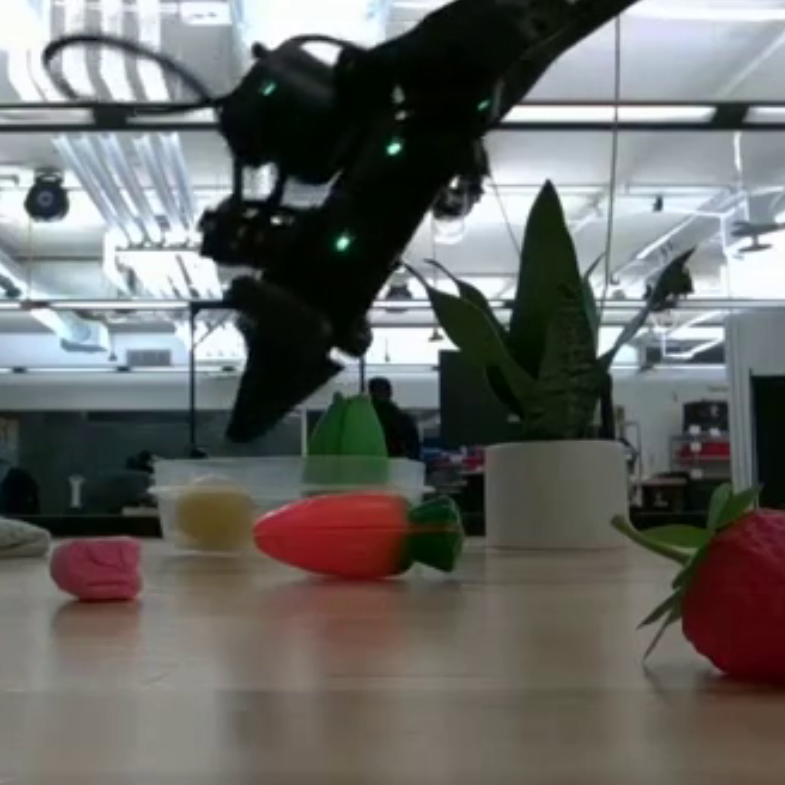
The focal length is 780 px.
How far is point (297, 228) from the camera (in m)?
0.452
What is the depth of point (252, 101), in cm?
45.5
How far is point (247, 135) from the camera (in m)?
0.468
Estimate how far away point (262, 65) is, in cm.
45.7
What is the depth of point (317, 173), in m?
0.487
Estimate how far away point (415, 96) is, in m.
0.455
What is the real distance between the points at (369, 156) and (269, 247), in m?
0.076
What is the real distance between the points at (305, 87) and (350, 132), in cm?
3.8
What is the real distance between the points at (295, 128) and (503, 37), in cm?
12.3
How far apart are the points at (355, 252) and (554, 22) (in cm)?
16.6
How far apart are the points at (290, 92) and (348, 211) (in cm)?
7.8
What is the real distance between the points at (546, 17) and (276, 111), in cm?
15.7
